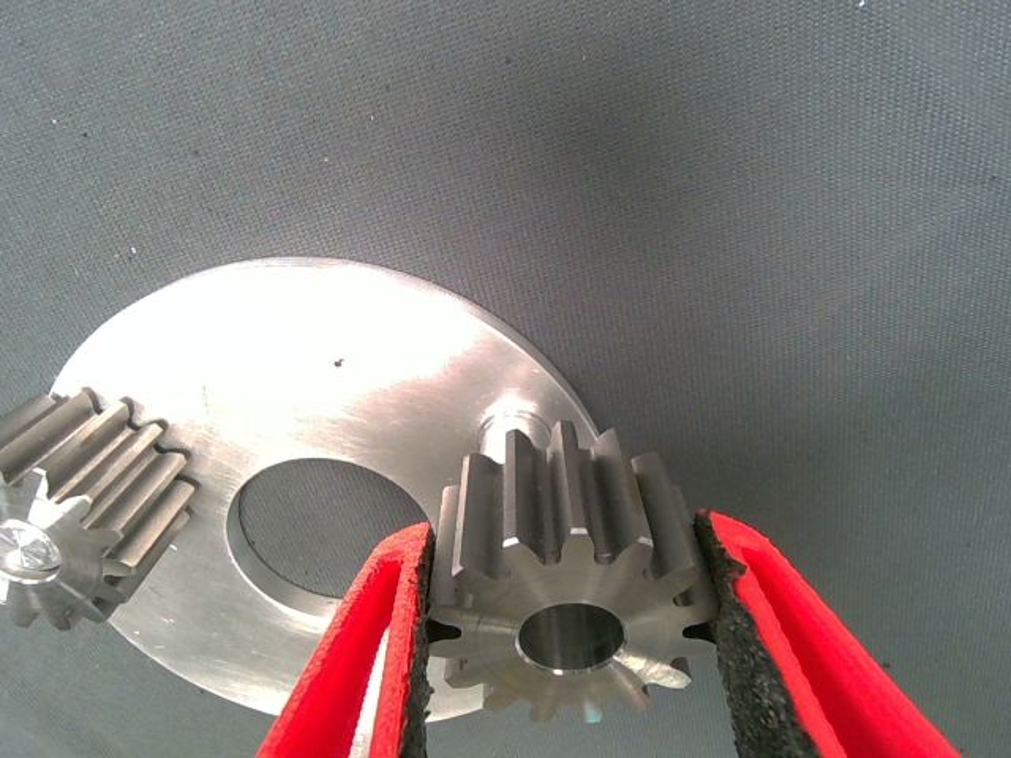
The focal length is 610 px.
Operator: Find the gear in the camera frame (x right, y down, z forward) and report its coordinates in cm.
Robot: (0.9, 2.8, 8.2)
Operator: Give three numbers, x, y, z, in cm: the position of the silver carrier disc relative to the camera, with axes x right, y down, z forward.
Robot: (-4.8, -0.6, 12.5)
